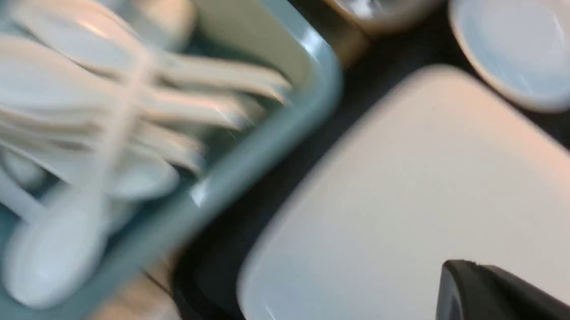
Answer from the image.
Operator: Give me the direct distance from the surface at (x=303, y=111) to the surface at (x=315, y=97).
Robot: Approximately 1 cm.
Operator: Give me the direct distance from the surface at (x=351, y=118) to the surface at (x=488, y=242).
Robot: Approximately 13 cm.
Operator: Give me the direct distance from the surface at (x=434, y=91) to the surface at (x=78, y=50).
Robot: Approximately 23 cm.
